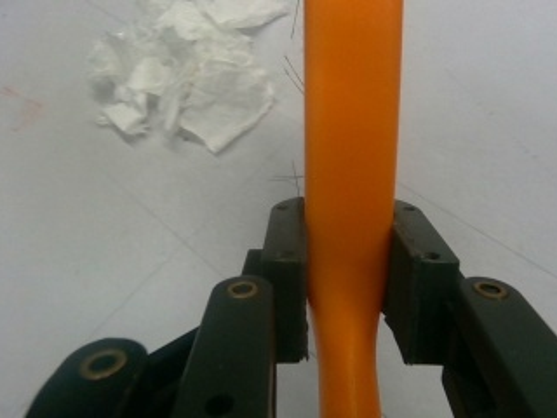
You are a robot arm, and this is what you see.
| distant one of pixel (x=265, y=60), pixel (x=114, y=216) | pixel (x=265, y=60) |
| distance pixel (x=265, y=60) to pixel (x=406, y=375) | 20 cm |
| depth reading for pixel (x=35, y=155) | 24 cm |
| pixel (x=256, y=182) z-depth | 20 cm |
